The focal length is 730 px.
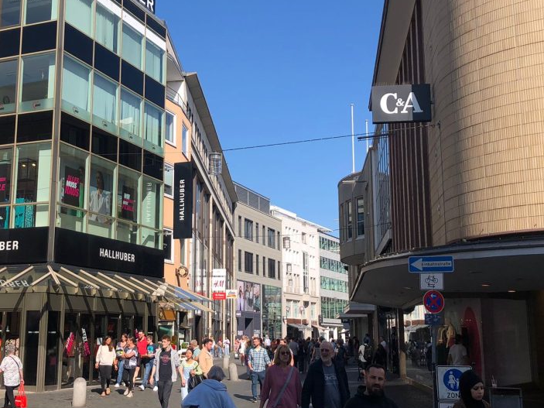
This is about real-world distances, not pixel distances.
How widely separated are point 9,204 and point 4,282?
2.91 metres

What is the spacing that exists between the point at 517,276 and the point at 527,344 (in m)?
8.12

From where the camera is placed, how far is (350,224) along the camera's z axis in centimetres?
5647

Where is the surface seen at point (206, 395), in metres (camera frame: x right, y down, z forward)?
(-0.77, 2.25, 8.53)

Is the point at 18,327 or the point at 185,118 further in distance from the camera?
the point at 185,118

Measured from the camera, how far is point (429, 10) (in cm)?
2157

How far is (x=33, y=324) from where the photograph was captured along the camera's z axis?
22.4 metres

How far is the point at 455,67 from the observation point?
19.1 metres

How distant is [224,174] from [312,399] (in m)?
52.7

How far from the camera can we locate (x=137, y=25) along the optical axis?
29.9m

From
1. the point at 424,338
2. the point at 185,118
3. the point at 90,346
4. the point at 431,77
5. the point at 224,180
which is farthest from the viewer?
the point at 224,180

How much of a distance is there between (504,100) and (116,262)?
15.1 metres

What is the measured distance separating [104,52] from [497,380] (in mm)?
18004

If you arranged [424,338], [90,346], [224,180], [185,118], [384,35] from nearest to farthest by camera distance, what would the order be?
[90,346], [384,35], [185,118], [424,338], [224,180]

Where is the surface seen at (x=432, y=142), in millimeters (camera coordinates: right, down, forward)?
(4661, -1815, 21672)

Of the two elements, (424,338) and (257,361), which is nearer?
(257,361)

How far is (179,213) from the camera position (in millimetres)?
33989

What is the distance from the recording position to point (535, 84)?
17.2 m

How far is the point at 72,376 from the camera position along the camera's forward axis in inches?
949

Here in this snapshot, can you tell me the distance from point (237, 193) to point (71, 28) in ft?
178

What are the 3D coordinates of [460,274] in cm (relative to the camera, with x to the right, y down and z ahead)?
(467, 175, 1850)

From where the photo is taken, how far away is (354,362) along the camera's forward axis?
4930cm

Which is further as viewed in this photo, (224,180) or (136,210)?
(224,180)
